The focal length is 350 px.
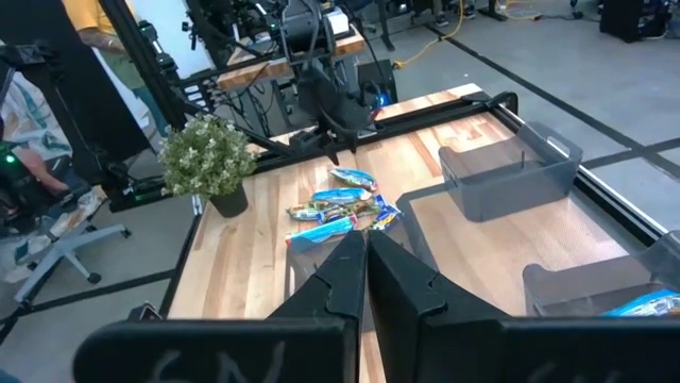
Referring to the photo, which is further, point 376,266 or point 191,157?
point 191,157

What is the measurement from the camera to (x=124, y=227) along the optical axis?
2392 millimetres

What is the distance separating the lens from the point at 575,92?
7.961 feet

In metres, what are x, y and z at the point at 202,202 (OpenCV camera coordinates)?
(-0.319, 0.034, 0.815)

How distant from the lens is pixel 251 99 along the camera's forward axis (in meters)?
1.891

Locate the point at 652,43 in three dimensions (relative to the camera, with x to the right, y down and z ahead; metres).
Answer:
(2.506, -1.150, 2.728)

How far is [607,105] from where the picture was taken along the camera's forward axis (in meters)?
2.199

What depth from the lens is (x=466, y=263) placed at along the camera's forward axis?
51.5 centimetres

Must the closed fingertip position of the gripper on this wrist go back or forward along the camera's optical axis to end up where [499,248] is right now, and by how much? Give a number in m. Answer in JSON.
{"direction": "forward", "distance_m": 0.413}

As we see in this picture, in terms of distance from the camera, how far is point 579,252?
48.2 centimetres

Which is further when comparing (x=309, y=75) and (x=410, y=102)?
(x=410, y=102)

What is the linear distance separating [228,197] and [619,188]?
5.938 feet

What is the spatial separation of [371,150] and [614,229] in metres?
0.492

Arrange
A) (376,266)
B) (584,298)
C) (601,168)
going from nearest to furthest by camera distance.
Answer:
(376,266), (584,298), (601,168)

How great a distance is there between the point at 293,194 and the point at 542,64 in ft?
9.900

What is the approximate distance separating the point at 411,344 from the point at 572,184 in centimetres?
60.4

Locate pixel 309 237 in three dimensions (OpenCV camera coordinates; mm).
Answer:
(-49, 86, 604)

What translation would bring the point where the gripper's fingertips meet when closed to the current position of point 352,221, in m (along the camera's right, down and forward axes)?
(0.015, 0.041, 0.513)

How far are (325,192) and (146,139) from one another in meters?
3.256

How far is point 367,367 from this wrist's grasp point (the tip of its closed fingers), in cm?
37.9

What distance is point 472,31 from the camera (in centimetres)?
406.4

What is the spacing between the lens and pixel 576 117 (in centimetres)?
217.6

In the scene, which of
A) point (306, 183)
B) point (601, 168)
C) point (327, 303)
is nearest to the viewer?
point (327, 303)

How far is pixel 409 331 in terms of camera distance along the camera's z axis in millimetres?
67

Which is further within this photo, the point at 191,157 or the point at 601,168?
the point at 601,168

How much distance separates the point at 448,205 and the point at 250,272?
0.372 metres

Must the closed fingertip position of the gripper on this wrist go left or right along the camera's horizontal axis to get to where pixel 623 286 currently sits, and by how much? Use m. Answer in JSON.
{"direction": "right", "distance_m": 0.337}
